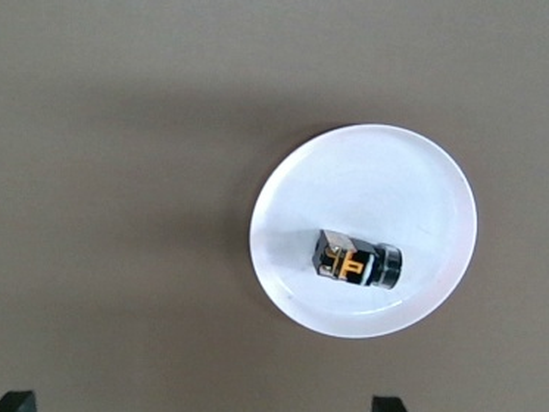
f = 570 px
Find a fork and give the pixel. fork not found
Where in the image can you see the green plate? can't see any green plate
